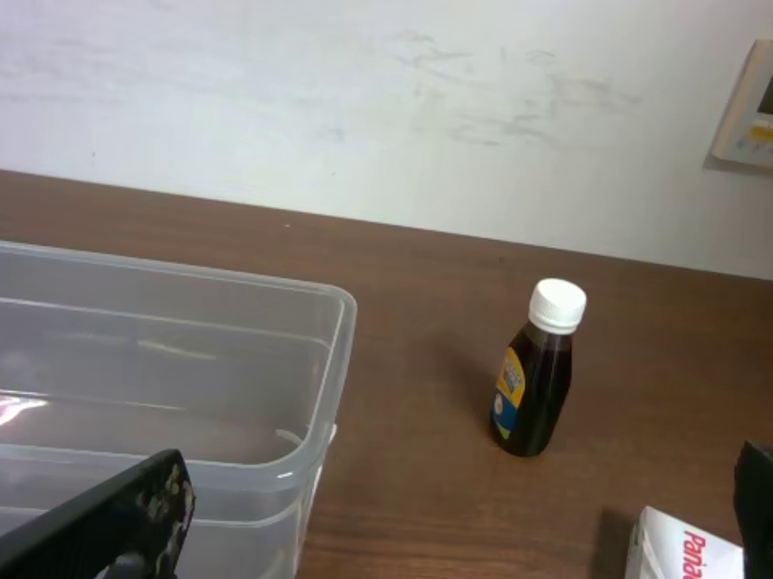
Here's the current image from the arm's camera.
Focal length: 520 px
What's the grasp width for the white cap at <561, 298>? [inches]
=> Roughly 1.2 inches
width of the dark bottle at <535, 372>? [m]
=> Roughly 0.040 meters
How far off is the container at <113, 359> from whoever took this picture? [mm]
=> Roughly 296 millimeters
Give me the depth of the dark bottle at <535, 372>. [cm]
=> Roughly 30.8 centimeters
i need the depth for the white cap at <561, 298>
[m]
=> Roughly 0.294 meters
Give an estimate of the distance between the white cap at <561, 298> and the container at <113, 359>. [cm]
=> Roughly 25.7 centimeters
